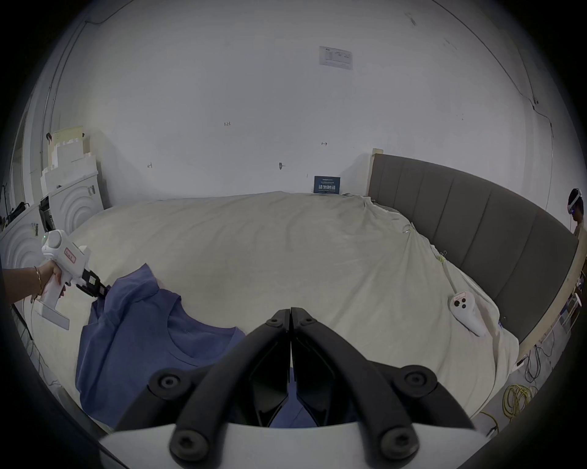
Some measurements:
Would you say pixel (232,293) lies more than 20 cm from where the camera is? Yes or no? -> yes
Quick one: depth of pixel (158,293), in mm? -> 306 mm
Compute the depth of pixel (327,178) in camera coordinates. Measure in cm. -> 109.1 cm
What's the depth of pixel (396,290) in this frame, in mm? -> 346 mm
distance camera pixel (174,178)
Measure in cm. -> 99.0 cm
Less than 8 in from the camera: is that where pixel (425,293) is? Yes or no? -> no
